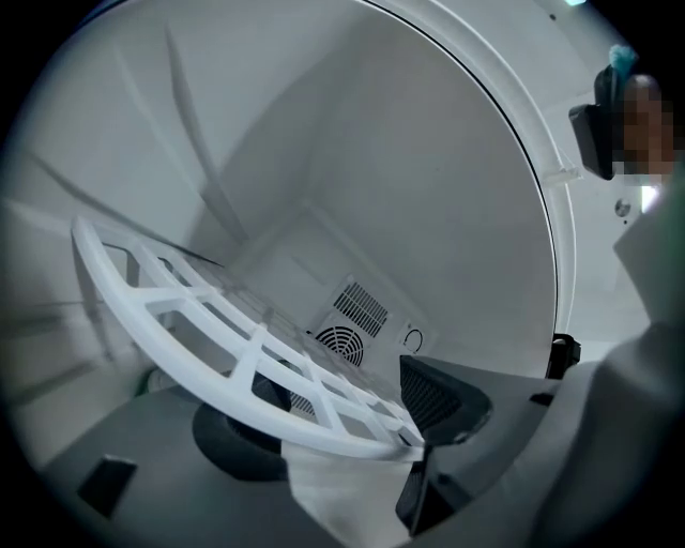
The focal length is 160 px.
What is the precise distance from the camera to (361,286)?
0.758ft

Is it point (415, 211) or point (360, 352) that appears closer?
point (415, 211)

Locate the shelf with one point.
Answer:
(183, 368)

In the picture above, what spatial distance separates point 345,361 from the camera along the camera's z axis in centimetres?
18.8

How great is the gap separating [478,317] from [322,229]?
0.784 ft

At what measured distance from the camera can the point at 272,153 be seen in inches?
3.08

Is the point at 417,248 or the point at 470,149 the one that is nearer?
the point at 470,149

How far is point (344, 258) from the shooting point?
224 mm

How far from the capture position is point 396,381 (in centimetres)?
24.6

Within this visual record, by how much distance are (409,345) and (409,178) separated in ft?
0.846

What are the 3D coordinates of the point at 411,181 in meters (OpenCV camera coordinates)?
(0.049, -0.070, 0.104)

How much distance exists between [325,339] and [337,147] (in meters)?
0.204

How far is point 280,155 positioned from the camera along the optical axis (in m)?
0.086

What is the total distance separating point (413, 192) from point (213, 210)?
13.6cm

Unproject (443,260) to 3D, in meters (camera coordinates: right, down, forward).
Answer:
(0.097, -0.015, 0.145)

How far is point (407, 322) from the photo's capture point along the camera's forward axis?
0.261m

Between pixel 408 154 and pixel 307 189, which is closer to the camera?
pixel 408 154

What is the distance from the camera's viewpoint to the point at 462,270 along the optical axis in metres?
0.137
